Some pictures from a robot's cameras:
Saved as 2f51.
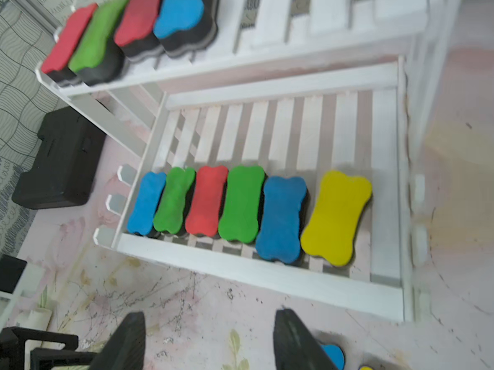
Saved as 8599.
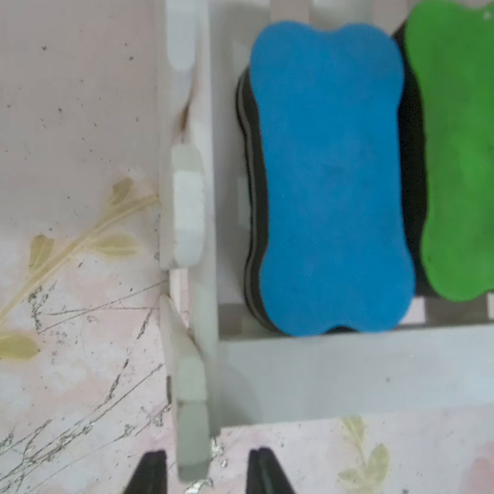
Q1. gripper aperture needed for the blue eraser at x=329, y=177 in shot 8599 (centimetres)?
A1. 3.7 cm

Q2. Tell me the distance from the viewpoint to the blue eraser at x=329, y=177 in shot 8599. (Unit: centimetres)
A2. 9.3 cm

